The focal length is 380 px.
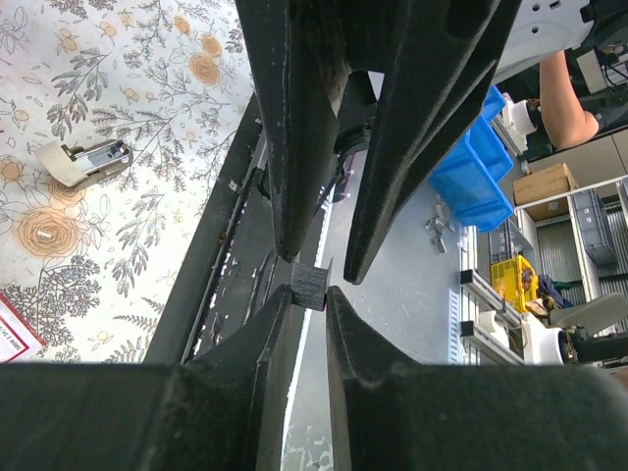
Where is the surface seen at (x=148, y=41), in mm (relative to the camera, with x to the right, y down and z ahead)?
(-179, -213, 404)

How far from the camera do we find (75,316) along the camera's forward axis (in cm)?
29.3

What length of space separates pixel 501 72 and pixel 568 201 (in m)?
4.456

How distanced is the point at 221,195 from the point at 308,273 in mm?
318

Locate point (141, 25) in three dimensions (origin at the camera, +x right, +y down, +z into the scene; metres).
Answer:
(-0.186, -0.230, 0.403)

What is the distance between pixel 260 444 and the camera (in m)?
0.065

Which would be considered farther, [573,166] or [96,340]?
[573,166]

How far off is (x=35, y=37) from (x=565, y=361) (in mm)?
1071

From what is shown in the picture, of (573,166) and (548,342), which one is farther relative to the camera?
(573,166)

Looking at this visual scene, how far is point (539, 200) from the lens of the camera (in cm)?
423.1

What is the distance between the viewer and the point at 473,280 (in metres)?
0.775

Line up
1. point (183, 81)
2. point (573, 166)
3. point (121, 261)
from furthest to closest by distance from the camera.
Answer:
point (573, 166), point (183, 81), point (121, 261)

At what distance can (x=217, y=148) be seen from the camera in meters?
0.432

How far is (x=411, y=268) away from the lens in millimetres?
660

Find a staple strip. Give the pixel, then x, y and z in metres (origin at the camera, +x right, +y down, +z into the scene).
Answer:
(309, 284), at (-0.002, 0.015, 0.133)

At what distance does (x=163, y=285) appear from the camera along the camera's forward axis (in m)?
0.349

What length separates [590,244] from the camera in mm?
3850

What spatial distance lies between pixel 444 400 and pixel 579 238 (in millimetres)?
4743
